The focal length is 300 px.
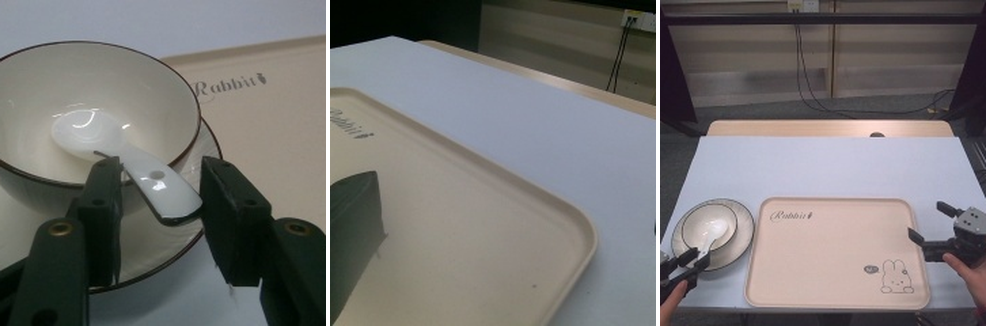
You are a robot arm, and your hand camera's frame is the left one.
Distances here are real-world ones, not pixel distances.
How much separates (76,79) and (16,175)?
9.6 cm

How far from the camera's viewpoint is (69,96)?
0.18 metres

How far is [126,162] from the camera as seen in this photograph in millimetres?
105

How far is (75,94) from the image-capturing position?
18.6 centimetres

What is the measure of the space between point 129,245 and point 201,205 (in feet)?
0.30

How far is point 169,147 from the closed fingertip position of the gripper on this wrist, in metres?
0.06

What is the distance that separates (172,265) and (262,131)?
147 millimetres

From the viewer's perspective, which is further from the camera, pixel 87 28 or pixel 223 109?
pixel 87 28

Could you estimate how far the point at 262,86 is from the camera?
0.31 metres

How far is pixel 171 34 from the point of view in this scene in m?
0.36

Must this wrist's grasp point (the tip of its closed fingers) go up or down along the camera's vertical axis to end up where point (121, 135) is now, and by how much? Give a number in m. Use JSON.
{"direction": "up", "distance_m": 0.024}

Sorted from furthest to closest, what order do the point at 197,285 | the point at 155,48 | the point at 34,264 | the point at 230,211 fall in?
1. the point at 155,48
2. the point at 197,285
3. the point at 230,211
4. the point at 34,264

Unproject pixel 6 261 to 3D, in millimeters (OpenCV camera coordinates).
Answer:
(-82, 52, 146)

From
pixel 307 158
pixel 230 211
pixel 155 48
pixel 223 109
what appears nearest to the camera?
pixel 230 211

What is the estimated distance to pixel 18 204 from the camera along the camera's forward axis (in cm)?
17.1

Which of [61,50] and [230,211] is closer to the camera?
[230,211]

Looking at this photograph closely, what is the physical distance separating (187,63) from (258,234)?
10.45 inches

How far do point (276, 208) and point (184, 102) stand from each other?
102 mm

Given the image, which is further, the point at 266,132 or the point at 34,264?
the point at 266,132

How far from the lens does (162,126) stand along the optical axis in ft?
0.59

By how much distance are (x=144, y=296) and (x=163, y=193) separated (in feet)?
0.30

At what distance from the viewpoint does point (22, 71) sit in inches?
6.28

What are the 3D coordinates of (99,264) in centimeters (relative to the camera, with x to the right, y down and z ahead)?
(-1.6, 2.6, 7.4)

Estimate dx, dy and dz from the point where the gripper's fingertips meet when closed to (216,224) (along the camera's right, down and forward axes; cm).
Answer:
(1.7, 1.1, -2.8)

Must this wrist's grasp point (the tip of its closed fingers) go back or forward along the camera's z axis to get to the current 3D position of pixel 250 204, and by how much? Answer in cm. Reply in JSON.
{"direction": "back", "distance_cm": 3.6}

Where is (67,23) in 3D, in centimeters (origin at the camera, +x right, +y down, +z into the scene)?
(-11.5, -16.7, 34.1)

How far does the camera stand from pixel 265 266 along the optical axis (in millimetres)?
75
